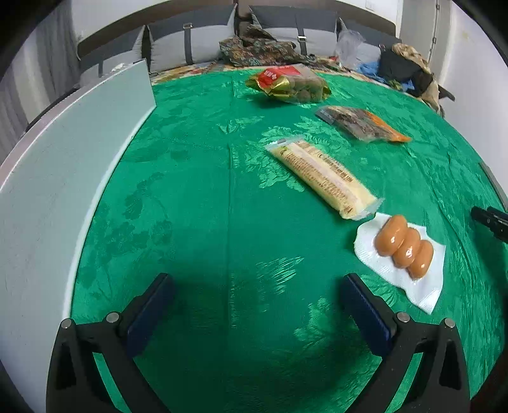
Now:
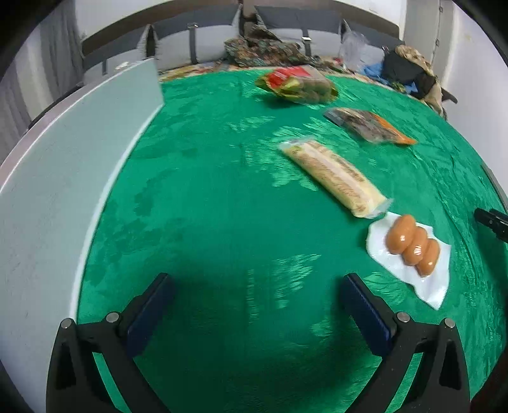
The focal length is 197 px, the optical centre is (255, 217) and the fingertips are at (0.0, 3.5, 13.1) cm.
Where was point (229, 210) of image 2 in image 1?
[215, 213]
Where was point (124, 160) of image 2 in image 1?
[116, 162]
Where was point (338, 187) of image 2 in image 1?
[325, 187]
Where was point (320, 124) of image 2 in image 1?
[311, 123]
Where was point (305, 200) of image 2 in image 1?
[292, 201]
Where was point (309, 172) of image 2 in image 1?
[296, 173]
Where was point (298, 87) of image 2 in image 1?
[289, 86]
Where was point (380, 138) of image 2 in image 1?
[372, 136]
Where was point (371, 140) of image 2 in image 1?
[363, 138]
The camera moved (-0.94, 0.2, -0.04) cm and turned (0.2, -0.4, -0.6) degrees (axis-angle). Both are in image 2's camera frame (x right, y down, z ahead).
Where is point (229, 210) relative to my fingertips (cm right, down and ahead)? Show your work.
In image 1: (215, 213)
Lens distortion: small
Corrected for the turn = (215, 213) rotated by (-0.2, 0.4, 0.6) degrees = (216, 213)
Disparity in x = 216 - 229 = -13 px
Pixels from centre = 216 - 255 = -39 px
Depth = (focal length * move right - pixels from centre * move ahead) / disparity = (197 * (-0.94) - (-39) * (-0.04)) / (-13) = (-185.18 - 1.56) / (-13) = -186.74 / (-13) = 14.4 cm
Right of the camera = (x - centre x) * depth / focal length = (229 - 255) * 14.4 / 197 = -1.9 cm
Down from the camera = (y - centre y) * depth / focal length = (210 - 217) * 14.4 / 197 = -0.5 cm
Offset = (right, down, depth) - fingertips = (-1.9, -0.5, 14.4) - (0.0, 3.5, 13.1) = (-1.9, -4.0, 1.3) cm
Would closing now pinch that exact spot? no
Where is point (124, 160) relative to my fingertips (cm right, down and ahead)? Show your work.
In image 1: (116, 162)
Lens distortion: too large to triangulate
Depth ~ 17.7 cm
Right of the camera ~ -14.7 cm
Down from the camera ~ -6.4 cm
Offset = (right, down, depth) - fingertips = (-14.7, -6.4, 17.7) - (0.0, 3.5, 13.1) = (-14.7, -9.9, 4.6) cm
Would closing now pinch that exact spot? no
